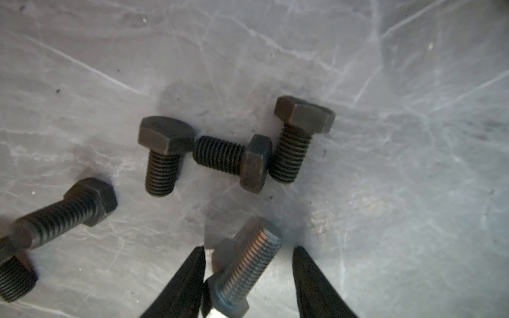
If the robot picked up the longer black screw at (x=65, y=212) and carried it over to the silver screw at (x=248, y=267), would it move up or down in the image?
Down.
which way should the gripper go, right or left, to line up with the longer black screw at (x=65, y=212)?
Left.
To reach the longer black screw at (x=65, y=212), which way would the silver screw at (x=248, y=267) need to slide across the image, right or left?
Left.
